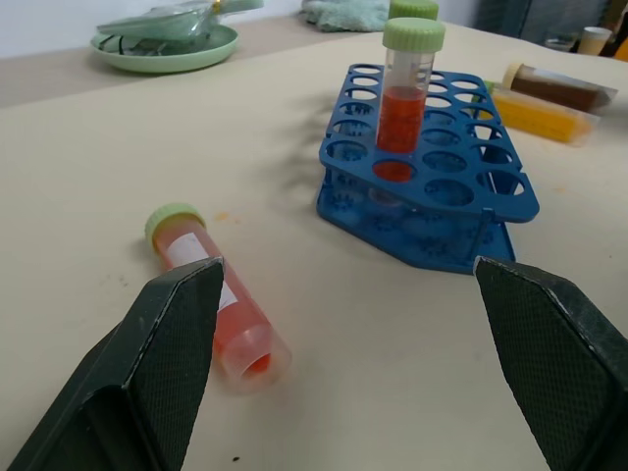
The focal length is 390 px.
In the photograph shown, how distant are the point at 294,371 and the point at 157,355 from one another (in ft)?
0.383

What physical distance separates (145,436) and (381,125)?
0.220 meters

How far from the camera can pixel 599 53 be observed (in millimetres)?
989

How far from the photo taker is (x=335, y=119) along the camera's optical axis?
0.925 ft

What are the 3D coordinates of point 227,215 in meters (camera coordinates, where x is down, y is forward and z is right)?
(-0.015, 0.260, -0.058)

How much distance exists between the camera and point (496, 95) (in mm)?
397

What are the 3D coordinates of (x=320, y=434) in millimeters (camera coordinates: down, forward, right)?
(77, 150, 3)

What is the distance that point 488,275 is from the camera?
3.75 inches

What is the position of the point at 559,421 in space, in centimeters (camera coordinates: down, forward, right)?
(3.3, 6.8, 4.4)

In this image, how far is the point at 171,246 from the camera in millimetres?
208

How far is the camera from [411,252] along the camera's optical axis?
233 millimetres

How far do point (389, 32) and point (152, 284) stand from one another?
19.5 centimetres

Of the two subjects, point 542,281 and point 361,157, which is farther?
point 361,157

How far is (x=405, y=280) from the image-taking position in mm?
220

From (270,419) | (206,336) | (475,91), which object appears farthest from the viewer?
(475,91)

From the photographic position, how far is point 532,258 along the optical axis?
0.236m

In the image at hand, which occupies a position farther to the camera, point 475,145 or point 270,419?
point 475,145

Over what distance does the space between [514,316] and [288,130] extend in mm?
306

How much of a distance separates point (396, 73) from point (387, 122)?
1.18 inches

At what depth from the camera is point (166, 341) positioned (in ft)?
0.218

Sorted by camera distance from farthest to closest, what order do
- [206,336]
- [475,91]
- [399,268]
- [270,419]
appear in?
[475,91] → [399,268] → [270,419] → [206,336]

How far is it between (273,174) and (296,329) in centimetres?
14.8

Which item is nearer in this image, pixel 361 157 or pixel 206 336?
pixel 206 336
